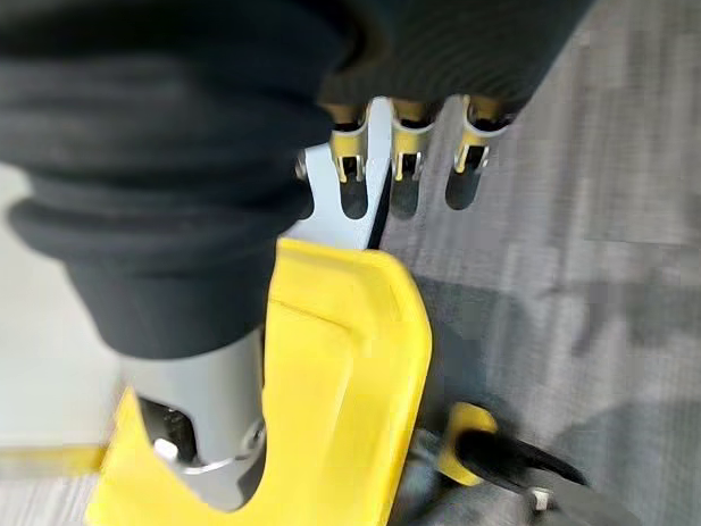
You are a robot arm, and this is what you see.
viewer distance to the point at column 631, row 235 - 56.4 cm
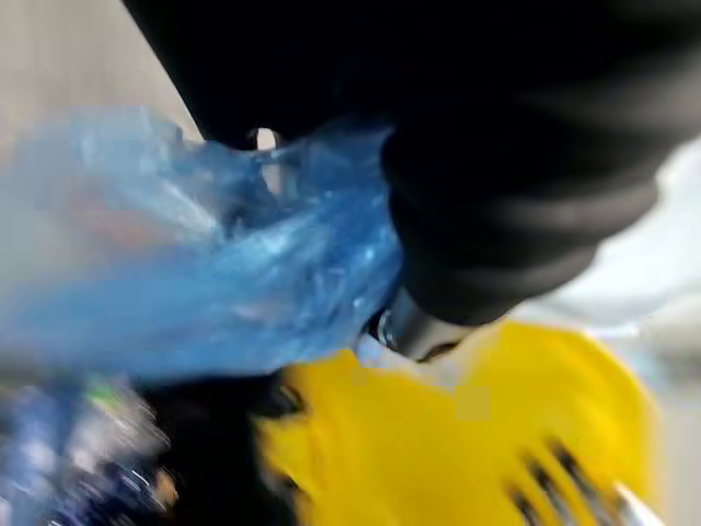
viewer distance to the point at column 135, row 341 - 10.7 cm
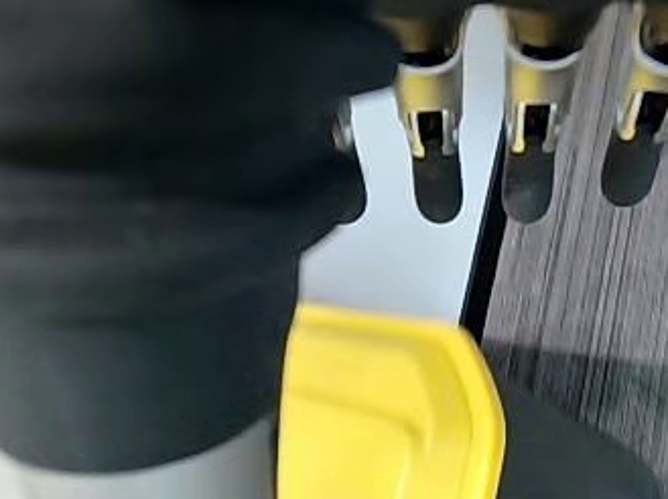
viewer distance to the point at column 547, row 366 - 71.5 cm
